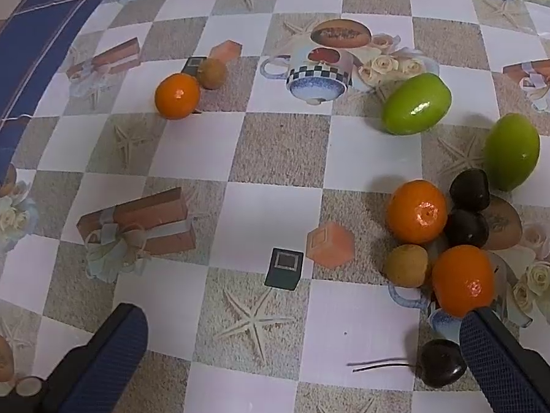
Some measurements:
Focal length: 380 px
Teleop here, how wide is the small brown fruit near (408, 265) so I can set the jaws in centimetres? Answer: 2.6cm
What depth would a depth sensor at the camera report for the small brown fruit near (408, 265) in centimetres? Answer: 20.4cm
Out of the dark stemmed fruit near (441, 364) and the lone orange, which is closer in? Answer: The dark stemmed fruit
